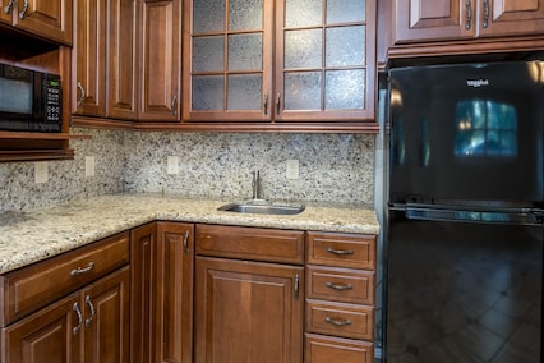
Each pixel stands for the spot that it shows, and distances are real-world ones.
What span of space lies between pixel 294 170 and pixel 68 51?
147cm

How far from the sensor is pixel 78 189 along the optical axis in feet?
7.78

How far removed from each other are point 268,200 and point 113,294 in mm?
1134

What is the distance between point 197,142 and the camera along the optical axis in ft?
8.80

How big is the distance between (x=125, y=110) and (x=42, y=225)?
888 millimetres

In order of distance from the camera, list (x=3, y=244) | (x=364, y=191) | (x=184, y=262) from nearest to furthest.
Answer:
(x=3, y=244)
(x=184, y=262)
(x=364, y=191)

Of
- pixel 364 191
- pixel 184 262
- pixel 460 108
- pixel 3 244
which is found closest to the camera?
pixel 3 244

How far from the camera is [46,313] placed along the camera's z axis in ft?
4.43

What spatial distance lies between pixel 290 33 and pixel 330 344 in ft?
5.46

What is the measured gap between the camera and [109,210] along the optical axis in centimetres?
207

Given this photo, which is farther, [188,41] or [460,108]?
[188,41]

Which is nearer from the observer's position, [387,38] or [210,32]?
[387,38]

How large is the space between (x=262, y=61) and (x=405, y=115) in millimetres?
932

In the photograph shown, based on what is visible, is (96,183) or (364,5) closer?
(364,5)

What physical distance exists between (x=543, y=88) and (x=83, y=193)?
8.19ft

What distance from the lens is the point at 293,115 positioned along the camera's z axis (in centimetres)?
218

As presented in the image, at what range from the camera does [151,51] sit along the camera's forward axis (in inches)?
91.7

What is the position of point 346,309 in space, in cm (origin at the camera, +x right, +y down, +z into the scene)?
(35, 61, 188)

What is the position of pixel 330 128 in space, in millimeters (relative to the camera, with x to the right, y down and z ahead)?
(324, -304, 2141)

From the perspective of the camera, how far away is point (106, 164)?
2621 mm

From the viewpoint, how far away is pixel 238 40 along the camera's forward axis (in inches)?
88.0

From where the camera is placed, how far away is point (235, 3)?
2214 mm

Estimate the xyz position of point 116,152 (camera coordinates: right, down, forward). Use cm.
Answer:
(-113, -21, 272)
